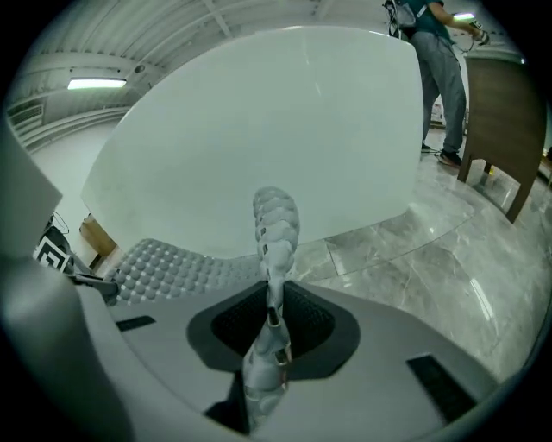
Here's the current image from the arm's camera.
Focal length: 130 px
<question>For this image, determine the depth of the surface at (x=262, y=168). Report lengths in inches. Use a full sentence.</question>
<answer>The distance between the camera and the surface at (x=262, y=168) comes out to 14.2 inches.</answer>
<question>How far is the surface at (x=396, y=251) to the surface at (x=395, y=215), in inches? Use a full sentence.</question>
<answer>The Euclidean distance from the surface at (x=396, y=251) to the surface at (x=395, y=215) measures 7.4 inches.</answer>
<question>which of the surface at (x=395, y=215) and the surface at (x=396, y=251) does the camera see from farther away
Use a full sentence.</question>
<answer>Looking at the surface at (x=395, y=215) and the surface at (x=396, y=251), the one further back is the surface at (x=395, y=215).</answer>
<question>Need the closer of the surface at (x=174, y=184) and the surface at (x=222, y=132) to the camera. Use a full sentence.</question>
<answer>When the surface at (x=174, y=184) and the surface at (x=222, y=132) are compared by distance to the camera, the closer is the surface at (x=222, y=132).</answer>
